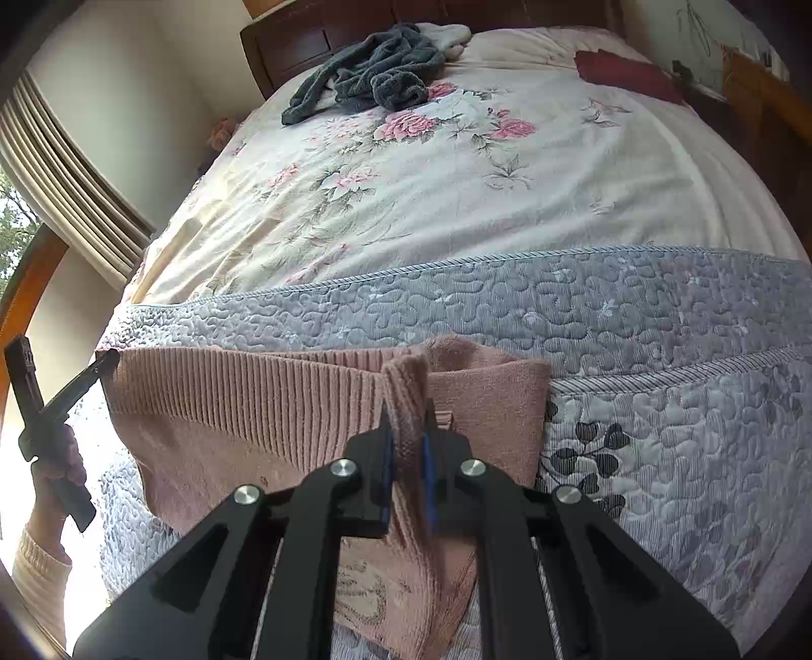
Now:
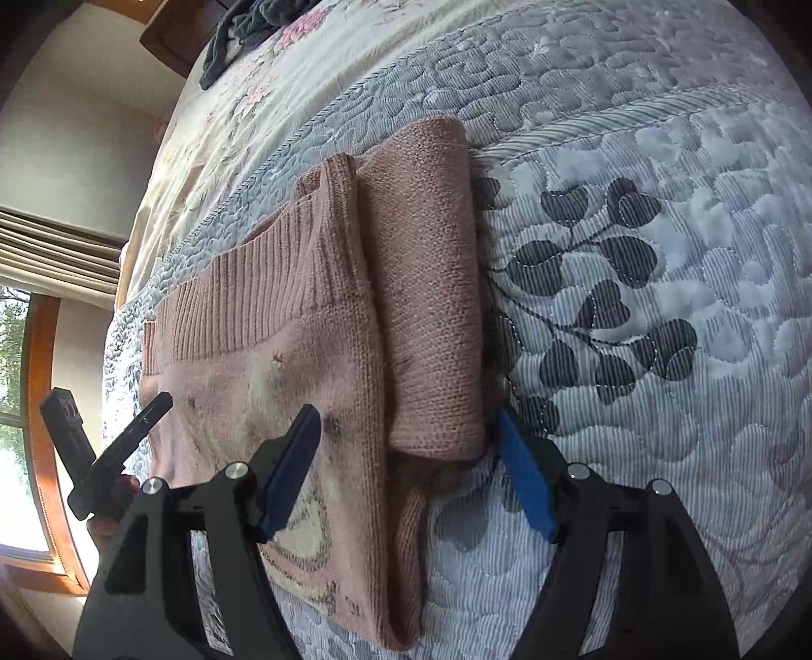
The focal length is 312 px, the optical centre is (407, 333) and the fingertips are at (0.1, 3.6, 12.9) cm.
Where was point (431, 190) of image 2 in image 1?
[530, 412]
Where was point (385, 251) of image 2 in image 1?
[494, 434]
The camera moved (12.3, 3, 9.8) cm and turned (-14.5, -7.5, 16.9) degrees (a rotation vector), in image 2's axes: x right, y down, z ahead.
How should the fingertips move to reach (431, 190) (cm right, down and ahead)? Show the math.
Same point in image 1: (530, 412)
Lens distortion: too large to triangulate
Estimated depth ≈ 12.1 cm
Right of the camera ≈ 1.0 cm
Down from the camera ≈ -6.0 cm
Offset = (right, down, depth) - fingertips = (1.0, -6.0, 12.1) - (0.1, 3.6, 12.9) = (0.9, -9.6, -0.8) cm
Would closing now pinch that exact spot? no
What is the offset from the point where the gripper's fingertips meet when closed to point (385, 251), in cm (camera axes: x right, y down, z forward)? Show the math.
Same point in image 1: (494, 434)
Lens distortion: too large to triangulate
Estimated depth ≈ 13.3 cm
Right of the camera = (x - centre x) × depth / focal length = (385 - 407) × 13.3 / 312 = -0.9 cm
Down from the camera = (y - centre y) × depth / focal length = (251 - 333) × 13.3 / 312 = -3.5 cm
Offset = (right, down, depth) - fingertips = (-0.9, -3.5, 13.3) - (0.1, 3.6, 12.9) = (-1.0, -7.1, 0.4) cm
Would closing now pinch that exact spot? no
